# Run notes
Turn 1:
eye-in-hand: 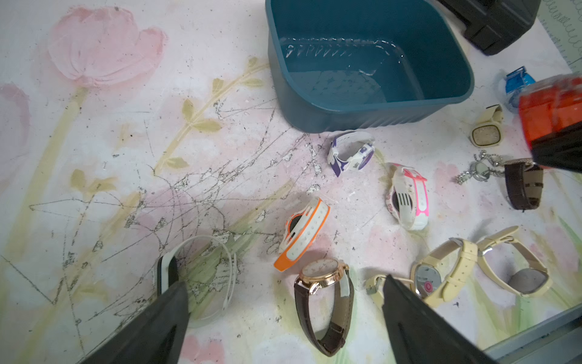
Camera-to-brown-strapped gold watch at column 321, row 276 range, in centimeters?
17.1 centimetres
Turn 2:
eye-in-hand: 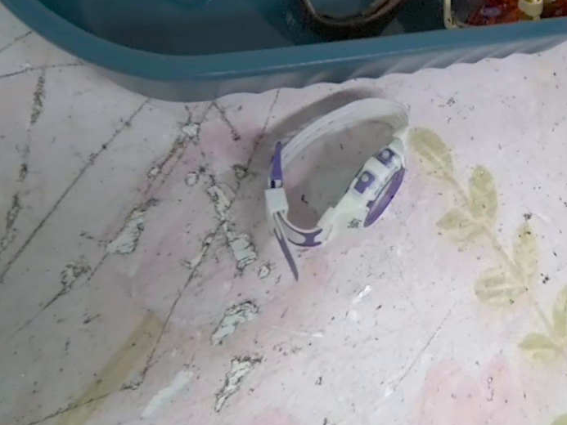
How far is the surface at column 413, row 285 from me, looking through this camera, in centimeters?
22.6 centimetres
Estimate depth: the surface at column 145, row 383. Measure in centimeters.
21.2 centimetres
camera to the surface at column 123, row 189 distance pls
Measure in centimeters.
21.8 centimetres
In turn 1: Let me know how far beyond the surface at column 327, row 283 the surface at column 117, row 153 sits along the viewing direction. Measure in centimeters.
2.9 centimetres
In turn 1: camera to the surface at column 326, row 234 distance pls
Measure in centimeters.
21.8 centimetres
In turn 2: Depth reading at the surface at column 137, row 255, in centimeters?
21.6 centimetres
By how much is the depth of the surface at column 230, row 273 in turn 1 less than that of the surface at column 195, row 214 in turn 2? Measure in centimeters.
4.6 centimetres
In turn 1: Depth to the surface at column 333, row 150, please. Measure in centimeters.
22.3 centimetres
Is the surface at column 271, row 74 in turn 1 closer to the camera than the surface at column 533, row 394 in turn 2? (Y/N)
N
